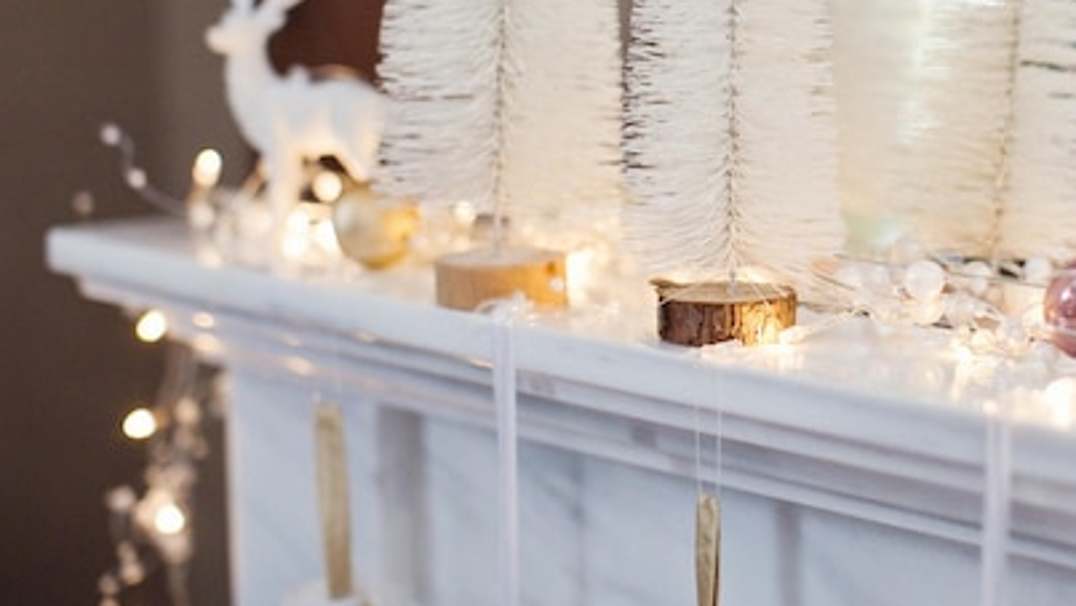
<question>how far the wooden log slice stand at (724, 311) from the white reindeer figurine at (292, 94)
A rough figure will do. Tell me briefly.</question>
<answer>40 cm or so.</answer>
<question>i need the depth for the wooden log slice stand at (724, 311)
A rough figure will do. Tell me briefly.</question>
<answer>Looks like 113 cm.</answer>
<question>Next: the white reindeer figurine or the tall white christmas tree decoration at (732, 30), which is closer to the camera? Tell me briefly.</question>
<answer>That's the tall white christmas tree decoration.</answer>
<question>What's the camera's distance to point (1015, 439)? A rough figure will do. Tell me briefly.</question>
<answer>Close to 102 cm.</answer>
